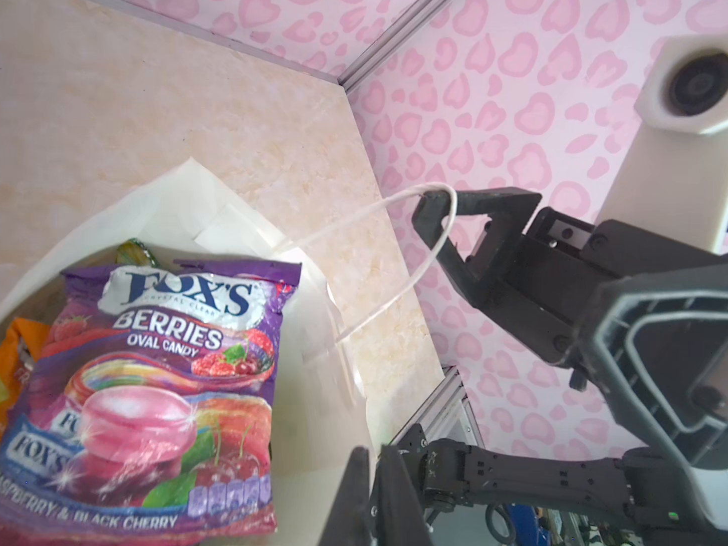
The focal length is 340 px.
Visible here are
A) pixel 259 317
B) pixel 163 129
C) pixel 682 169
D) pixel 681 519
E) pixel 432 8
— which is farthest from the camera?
pixel 432 8

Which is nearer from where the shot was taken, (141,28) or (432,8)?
(141,28)

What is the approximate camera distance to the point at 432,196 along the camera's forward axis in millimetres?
142

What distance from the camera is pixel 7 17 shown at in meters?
0.36

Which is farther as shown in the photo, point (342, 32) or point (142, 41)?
point (342, 32)

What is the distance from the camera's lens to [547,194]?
2.156 feet

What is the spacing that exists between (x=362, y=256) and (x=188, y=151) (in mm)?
347

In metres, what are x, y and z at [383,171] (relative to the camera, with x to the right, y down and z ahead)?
(0.051, -0.244, 0.862)

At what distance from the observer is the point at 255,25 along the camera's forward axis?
1.977ft

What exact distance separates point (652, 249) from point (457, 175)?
0.65 metres

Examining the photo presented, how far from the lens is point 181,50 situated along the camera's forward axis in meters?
0.50

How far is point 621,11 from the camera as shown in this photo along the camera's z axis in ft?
1.75

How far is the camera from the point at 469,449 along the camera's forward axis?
50.8 centimetres

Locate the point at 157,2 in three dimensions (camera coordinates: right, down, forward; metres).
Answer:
(-0.300, -0.371, 0.498)

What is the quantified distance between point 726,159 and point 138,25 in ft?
2.05

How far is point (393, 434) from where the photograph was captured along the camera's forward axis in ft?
2.02

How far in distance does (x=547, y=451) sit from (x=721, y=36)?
85.2 cm

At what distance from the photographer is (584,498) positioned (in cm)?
39.9

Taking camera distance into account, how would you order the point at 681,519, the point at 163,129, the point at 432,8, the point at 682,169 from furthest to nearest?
the point at 432,8
the point at 163,129
the point at 681,519
the point at 682,169

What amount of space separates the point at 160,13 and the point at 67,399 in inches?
22.63

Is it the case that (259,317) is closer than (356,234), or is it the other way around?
(259,317)

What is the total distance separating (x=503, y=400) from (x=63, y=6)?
98.7 centimetres

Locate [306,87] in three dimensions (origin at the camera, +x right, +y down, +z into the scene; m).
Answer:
(-0.120, -0.365, 0.705)
